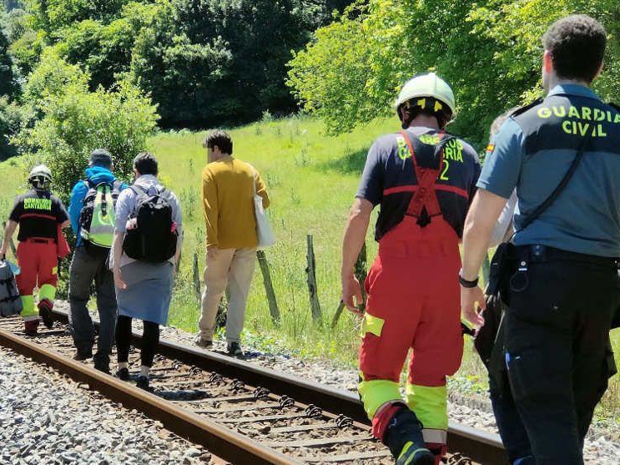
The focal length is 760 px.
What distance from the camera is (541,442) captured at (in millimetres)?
3004

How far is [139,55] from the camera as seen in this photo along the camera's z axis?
64.4 m

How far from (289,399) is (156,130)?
13.0 meters

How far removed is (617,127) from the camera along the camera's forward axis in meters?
3.10

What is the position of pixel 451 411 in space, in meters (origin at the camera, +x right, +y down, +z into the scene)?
(1.11, 1.40, 6.02)

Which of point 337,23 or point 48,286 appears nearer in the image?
point 48,286

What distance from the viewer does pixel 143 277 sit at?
717cm

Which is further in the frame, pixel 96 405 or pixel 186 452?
pixel 96 405

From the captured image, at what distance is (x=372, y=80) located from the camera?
3438cm

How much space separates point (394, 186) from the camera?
402 centimetres

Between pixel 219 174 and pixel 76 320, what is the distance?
2260 mm

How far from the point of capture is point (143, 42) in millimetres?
64087

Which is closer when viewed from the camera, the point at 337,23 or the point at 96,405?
the point at 96,405

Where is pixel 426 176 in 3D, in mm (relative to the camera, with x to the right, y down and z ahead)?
(616, -295, 4041)

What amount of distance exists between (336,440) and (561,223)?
2.75 meters

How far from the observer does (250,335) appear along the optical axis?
9.55 m

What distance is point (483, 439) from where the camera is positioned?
4655 millimetres

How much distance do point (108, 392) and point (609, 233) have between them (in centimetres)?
486

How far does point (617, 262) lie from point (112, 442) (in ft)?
11.4

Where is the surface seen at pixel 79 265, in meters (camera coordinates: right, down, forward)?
(-2.44, 0.34, 7.97)

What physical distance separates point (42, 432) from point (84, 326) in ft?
10.4

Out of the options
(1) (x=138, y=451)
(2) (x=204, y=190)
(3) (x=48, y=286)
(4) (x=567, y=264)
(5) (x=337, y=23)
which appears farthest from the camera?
(5) (x=337, y=23)

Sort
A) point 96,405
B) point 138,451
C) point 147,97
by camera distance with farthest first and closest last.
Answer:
point 147,97, point 96,405, point 138,451
